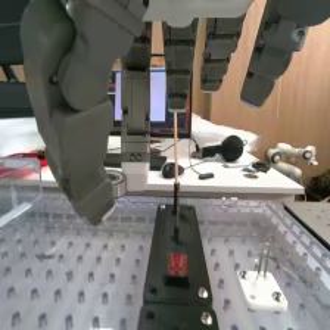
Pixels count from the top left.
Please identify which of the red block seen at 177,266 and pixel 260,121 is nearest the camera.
the red block seen at 177,266
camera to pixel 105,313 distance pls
about 18.7 centimeters
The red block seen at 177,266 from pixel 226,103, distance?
about 238.4 centimeters
